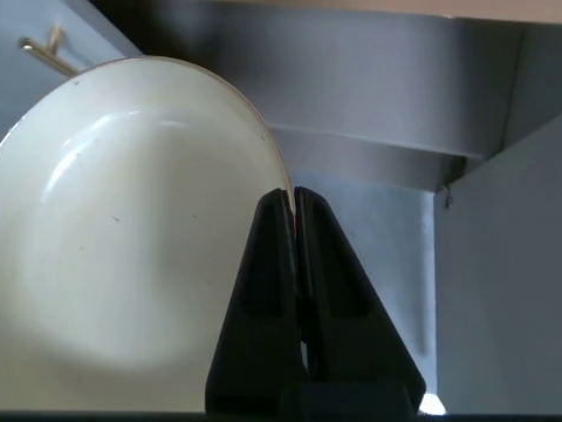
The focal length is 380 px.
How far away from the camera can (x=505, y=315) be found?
421 millimetres

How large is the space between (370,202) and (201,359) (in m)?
0.80

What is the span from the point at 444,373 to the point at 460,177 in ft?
1.07

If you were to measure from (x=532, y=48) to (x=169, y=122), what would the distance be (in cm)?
48.2

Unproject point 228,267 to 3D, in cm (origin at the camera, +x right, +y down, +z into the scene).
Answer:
(-2.2, 2.4, 16.3)

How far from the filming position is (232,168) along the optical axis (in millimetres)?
163

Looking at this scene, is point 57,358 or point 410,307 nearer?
point 57,358

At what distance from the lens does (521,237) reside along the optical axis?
0.39 metres

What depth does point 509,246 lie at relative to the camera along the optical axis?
0.41m

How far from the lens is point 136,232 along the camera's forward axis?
0.17m

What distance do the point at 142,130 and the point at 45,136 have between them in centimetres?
4.3

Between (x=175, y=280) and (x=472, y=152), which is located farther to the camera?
(x=472, y=152)

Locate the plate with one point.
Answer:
(112, 235)

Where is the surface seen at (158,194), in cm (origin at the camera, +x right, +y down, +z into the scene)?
(-5.6, -0.8, 17.3)

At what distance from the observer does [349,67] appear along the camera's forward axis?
55.7cm

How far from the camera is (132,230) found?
6.84 inches

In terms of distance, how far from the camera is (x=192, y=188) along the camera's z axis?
0.554ft

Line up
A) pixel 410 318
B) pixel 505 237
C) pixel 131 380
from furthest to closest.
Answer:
pixel 410 318 > pixel 505 237 > pixel 131 380
